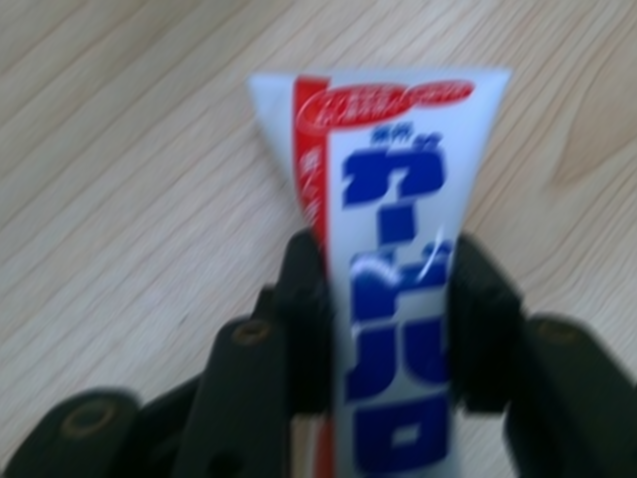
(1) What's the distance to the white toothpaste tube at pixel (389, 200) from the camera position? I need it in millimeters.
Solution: 81
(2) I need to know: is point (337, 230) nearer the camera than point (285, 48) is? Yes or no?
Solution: Yes.
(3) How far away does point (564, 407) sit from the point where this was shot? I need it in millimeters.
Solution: 54
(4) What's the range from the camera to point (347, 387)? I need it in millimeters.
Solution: 81
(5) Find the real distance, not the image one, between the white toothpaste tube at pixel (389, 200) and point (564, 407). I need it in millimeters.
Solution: 43
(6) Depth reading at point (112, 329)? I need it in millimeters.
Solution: 114
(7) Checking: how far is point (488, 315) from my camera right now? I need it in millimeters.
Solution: 73
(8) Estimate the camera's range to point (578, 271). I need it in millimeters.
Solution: 121
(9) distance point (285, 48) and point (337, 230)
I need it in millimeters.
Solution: 67
